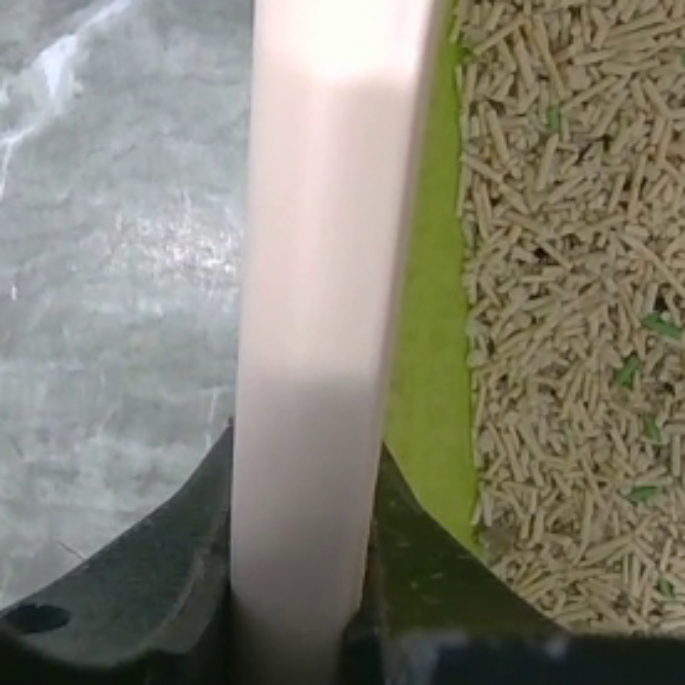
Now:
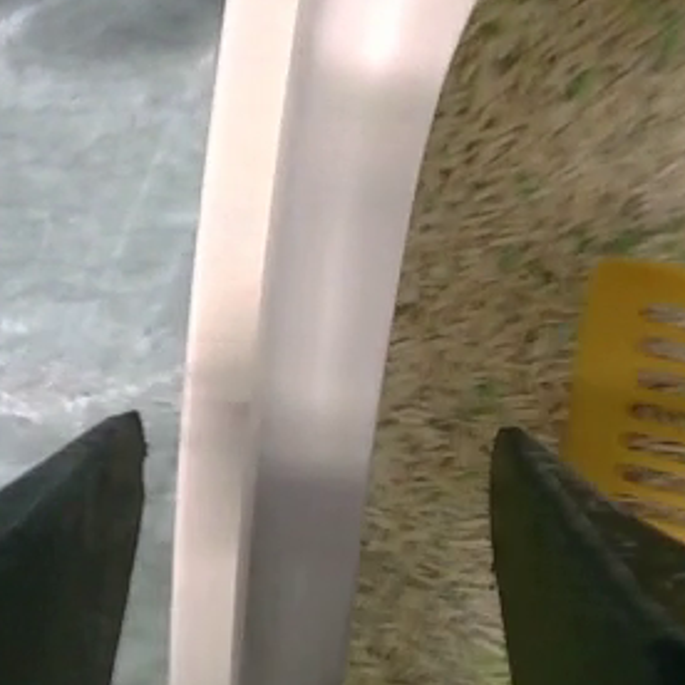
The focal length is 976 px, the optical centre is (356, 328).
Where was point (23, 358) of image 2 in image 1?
[160, 340]
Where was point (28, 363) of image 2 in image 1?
[165, 346]
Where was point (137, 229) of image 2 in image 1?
hidden
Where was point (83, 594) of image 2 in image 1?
on the gripper
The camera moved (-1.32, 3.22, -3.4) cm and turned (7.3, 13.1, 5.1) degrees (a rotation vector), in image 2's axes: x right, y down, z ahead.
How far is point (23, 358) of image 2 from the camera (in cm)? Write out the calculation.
Match in image 1: (160, 340)
Lens distortion: small
With the camera's turn undone = (160, 340) rotated by (-7.3, -13.1, -5.1) degrees = (-84, 501)
Parallax in y = 501 - 358 = 143 px
Pixels from centre = 501 - 328 = 173 px
Depth = (focal length · move down - pixels from centre · move ahead) / parallax = (976 · 3.22 - 173 · (-3.4)) / 143 = (3142.72 - (-588.2)) / 143 = 3730.92 / 143 = 26.1 cm
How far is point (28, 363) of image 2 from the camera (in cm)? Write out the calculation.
Match in image 1: (165, 346)
Lens distortion: small
With the camera's turn undone = (165, 346) rotated by (-7.3, -13.1, -5.1) degrees = (-78, 507)
Parallax in y = 507 - 363 = 144 px
Pixels from centre = 507 - 328 = 179 px
Depth = (focal length · move down - pixels from centre · move ahead) / parallax = (976 · 3.22 - 179 · (-3.4)) / 144 = (3142.72 - (-608.6)) / 144 = 3751.32 / 144 = 26.1 cm
